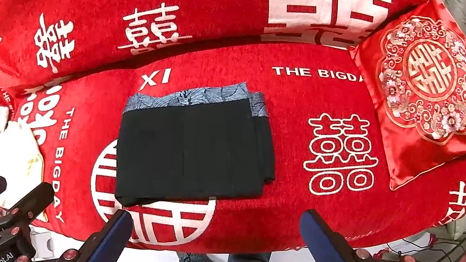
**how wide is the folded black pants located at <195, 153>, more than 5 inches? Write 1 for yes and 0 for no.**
1

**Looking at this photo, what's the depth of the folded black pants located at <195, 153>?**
0.336 metres

